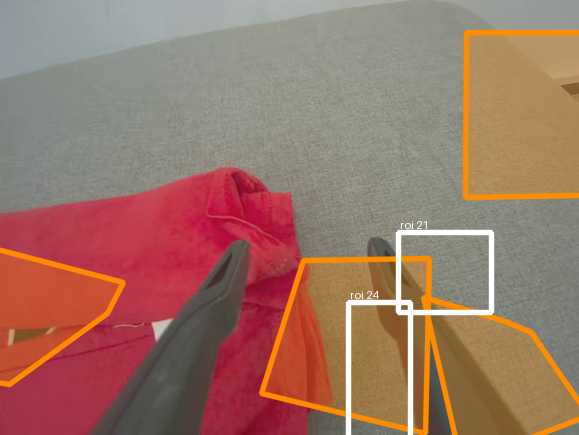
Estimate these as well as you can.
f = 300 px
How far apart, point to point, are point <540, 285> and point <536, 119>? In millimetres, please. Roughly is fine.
152
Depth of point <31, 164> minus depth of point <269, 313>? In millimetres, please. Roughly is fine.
95
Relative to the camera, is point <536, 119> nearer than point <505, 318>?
no
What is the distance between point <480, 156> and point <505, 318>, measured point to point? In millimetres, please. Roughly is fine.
118
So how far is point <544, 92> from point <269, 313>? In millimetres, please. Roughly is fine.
304
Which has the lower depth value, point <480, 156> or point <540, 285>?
point <540, 285>
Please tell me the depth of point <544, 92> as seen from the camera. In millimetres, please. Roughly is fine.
245
